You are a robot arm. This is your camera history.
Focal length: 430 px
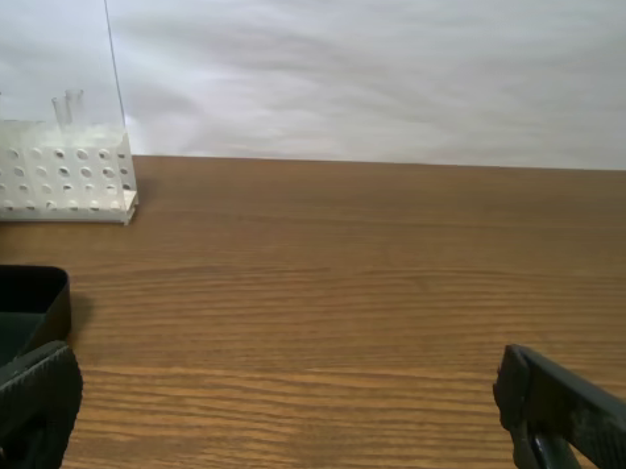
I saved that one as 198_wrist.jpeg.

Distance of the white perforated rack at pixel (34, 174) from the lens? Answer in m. 0.415 m
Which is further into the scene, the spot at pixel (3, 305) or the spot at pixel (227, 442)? The spot at pixel (3, 305)
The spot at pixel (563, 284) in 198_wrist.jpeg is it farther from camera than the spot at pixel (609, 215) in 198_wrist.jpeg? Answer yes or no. No
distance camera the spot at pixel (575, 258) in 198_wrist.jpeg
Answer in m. 0.456 m
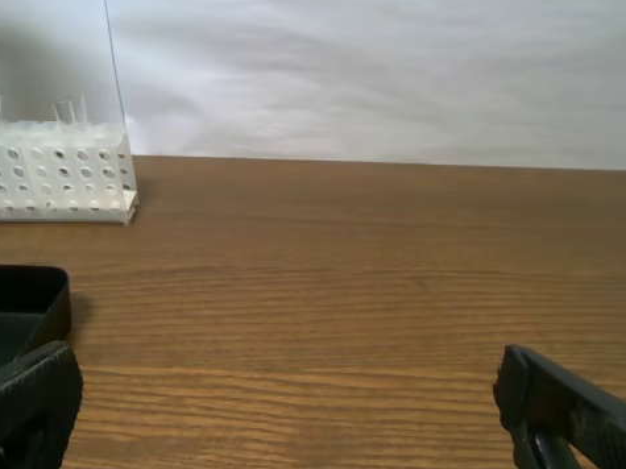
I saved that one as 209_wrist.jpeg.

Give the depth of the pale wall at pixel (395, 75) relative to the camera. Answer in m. 0.578 m
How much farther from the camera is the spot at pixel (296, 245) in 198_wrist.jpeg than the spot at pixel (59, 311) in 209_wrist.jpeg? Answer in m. 0.147 m
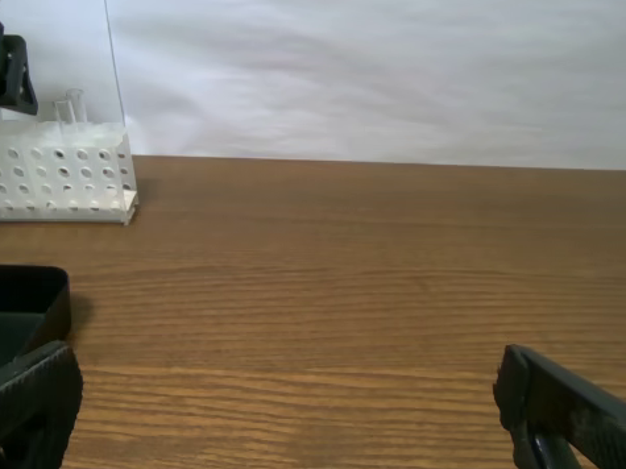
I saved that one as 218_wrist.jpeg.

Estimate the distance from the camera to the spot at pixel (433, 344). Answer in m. 0.338 m
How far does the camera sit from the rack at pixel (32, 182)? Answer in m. 0.419 m
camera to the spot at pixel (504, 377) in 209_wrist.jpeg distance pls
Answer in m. 0.099 m
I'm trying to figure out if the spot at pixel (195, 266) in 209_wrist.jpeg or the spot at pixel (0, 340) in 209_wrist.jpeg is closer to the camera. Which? The spot at pixel (0, 340) in 209_wrist.jpeg
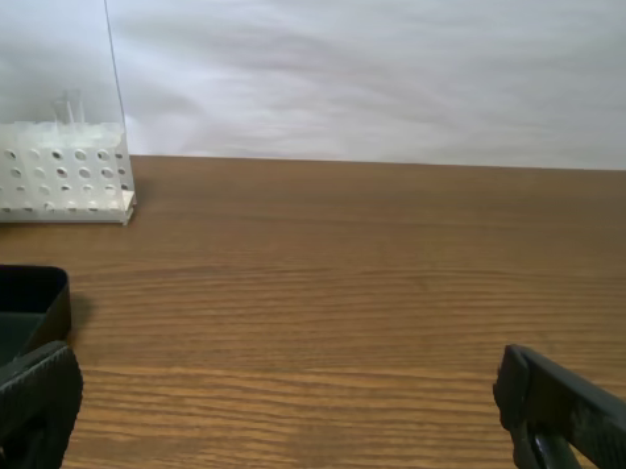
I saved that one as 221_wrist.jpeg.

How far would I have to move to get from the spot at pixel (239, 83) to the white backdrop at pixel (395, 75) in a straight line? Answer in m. 0.208 m
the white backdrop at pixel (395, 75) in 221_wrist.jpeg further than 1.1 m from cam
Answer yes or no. No
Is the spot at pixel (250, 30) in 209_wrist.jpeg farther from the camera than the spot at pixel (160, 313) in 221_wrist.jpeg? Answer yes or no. Yes
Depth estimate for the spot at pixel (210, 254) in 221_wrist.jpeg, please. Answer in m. 0.414 m
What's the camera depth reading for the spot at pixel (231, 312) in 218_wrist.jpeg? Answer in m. 0.349 m
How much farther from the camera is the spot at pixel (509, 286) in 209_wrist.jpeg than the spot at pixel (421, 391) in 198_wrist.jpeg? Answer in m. 0.109 m
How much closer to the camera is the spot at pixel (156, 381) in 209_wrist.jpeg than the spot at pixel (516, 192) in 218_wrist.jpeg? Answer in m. 0.294 m
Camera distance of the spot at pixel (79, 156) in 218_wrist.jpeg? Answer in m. 0.410 m
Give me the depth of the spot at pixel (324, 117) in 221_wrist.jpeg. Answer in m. 0.602 m
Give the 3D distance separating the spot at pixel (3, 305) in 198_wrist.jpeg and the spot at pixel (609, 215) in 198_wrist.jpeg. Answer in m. 0.647 m
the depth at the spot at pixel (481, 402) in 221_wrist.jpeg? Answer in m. 0.295 m
